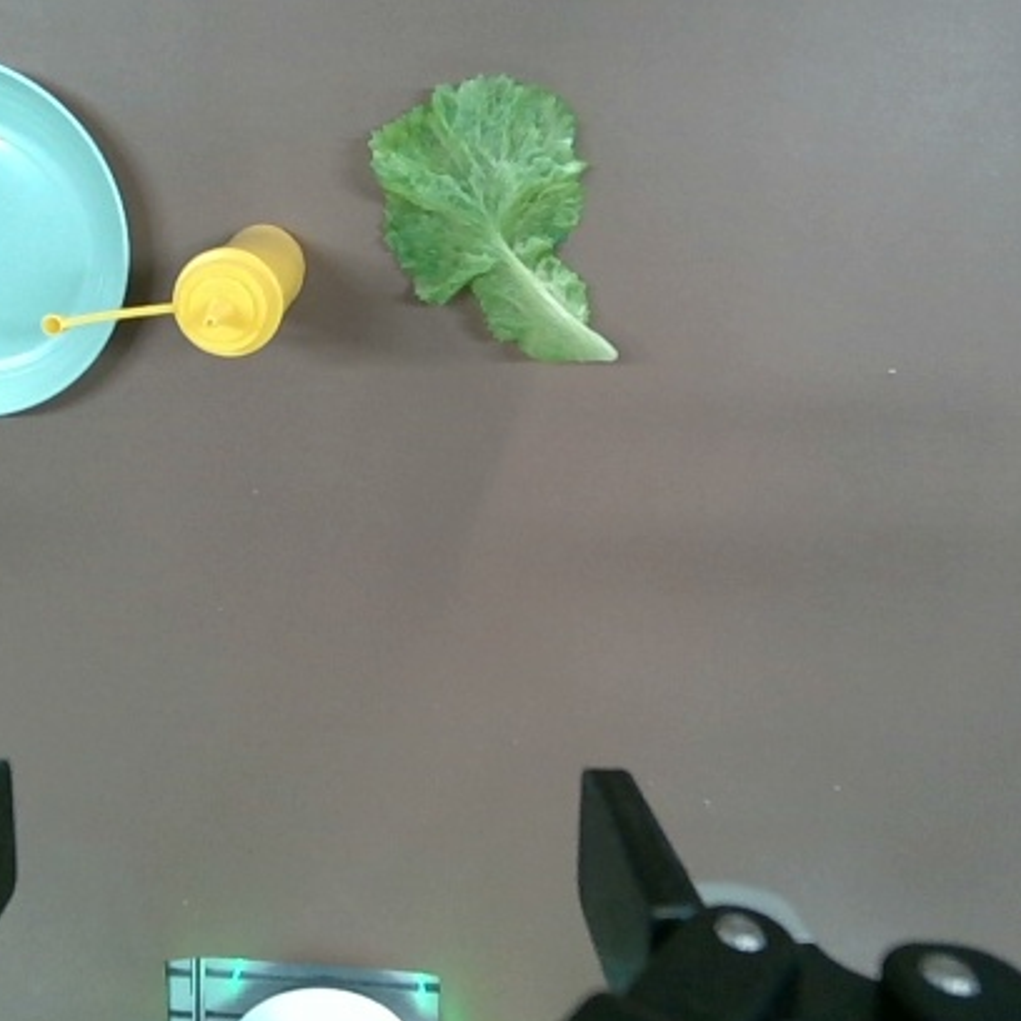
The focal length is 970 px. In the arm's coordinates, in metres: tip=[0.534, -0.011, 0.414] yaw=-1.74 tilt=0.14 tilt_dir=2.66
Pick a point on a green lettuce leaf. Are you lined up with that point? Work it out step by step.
Green lettuce leaf: pixel (476, 171)
Where the gripper would land: (374, 361)
Offset right in the picture ≈ 0.057 m
Offset up in the picture ≈ 0.106 m
Picture right, in the arm's axes = (cos(yaw), sin(yaw)) = (cos(-1.74), sin(-1.74)) = (-0.168, -0.986)
Picture up, in the arm's axes = (-sin(yaw), cos(yaw)) = (0.986, -0.168)
Move = offset right * picture right + offset up * picture up = 0.057 * (-0.168, -0.986) + 0.106 * (0.986, -0.168) = (0.095, -0.074) m
Target = tip + move = (0.534, -0.011) + (0.095, -0.074) = (0.629, -0.085) m
Distance to move = sqrt(0.095^2 + (-0.074)^2) = 0.120 m
Lined up (within 0.02 m)? 0.120 >= 0.02, so no
